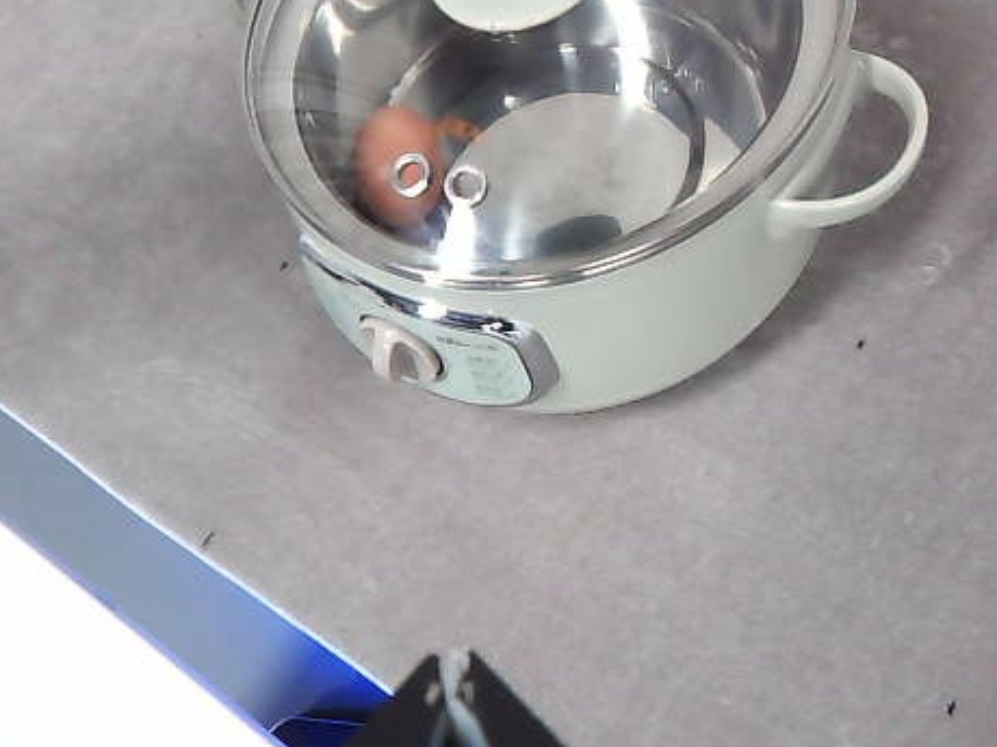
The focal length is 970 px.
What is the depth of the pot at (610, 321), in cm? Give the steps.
Physical span ≈ 22.4 cm
Opposite edges: (282, 194), (891, 194)
Span in pixels = 891 - 282 = 609 px
Distance = focal length * physical span / span in pixels = 970 * 22.4 / 609 = 35.7 cm
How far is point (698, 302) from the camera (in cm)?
38.1
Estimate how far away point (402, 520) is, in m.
0.479
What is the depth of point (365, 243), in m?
0.374
